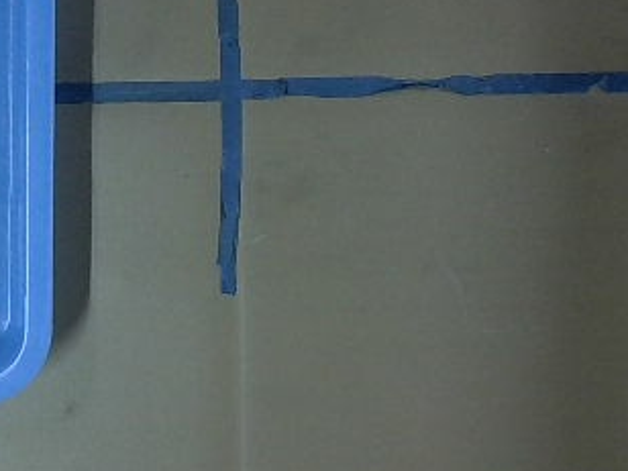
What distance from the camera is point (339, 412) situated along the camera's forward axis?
1.617ft

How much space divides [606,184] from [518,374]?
105 millimetres

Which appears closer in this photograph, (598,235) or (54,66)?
(54,66)

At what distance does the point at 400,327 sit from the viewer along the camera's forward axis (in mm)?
487

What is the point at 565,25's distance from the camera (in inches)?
18.31

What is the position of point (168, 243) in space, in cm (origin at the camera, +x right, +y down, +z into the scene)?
(-7.2, 0.4, 46.4)

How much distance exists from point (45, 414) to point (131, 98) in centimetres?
16.7

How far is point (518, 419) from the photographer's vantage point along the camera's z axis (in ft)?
1.656

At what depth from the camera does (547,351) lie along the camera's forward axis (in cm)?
49.9

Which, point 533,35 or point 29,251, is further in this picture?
point 533,35

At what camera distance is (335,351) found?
1.594 feet

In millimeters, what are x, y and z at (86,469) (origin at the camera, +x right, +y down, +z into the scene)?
(-117, 120, 484)

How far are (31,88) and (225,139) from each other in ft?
0.320

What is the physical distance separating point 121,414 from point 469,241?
0.196 m

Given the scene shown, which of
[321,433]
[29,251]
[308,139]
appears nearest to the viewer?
[29,251]

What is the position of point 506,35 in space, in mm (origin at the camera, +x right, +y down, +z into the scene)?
(92, -97, 463)

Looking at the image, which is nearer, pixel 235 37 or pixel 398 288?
pixel 235 37

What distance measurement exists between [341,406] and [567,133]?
0.177 m

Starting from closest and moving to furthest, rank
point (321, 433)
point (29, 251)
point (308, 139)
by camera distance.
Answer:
point (29, 251), point (308, 139), point (321, 433)

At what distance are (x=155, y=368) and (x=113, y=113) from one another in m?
0.131

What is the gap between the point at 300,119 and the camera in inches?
18.08

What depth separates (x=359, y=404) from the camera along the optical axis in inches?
19.42

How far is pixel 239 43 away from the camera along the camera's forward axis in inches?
17.66
